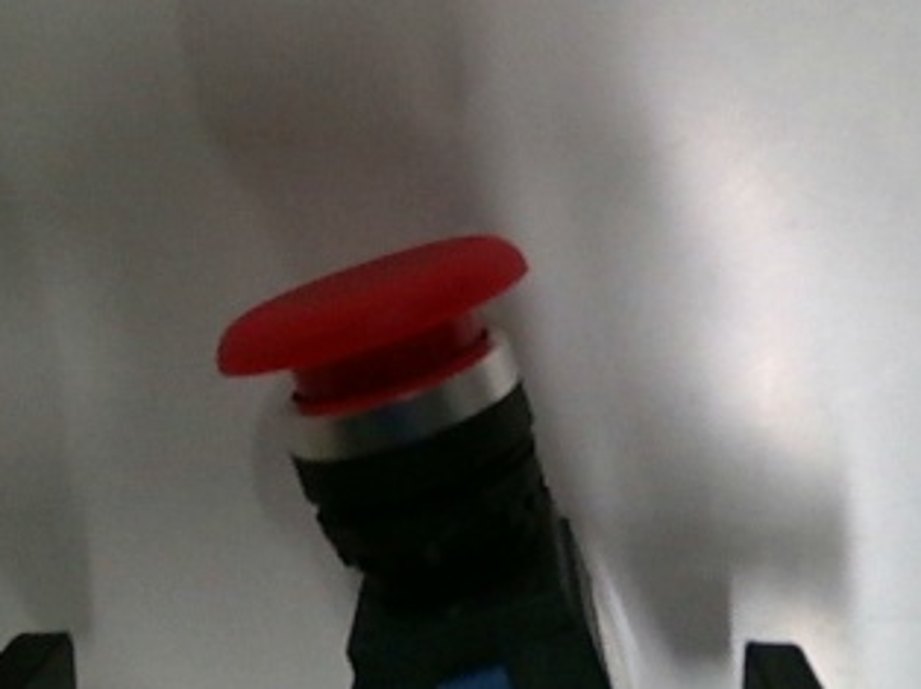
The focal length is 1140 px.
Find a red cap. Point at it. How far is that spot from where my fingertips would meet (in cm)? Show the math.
Where the fingertips would meet: pixel (419, 669), depth ≈ 16.4 cm
Red cap: pixel (373, 332), depth ≈ 12.9 cm
Forward = object depth − fingertip depth = 12.9 − 16.4 = -3.5 cm
Right of the fingertips ≈ -0.3 cm
Down from the fingertips ≈ -5.1 cm
Total distance = √(forward² + right² + down²) = √((-3.5)² + (-0.3)² + (-5.1)²) = 6.2 cm
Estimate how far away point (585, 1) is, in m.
0.160
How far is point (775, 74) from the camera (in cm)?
16.0
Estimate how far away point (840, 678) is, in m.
0.166
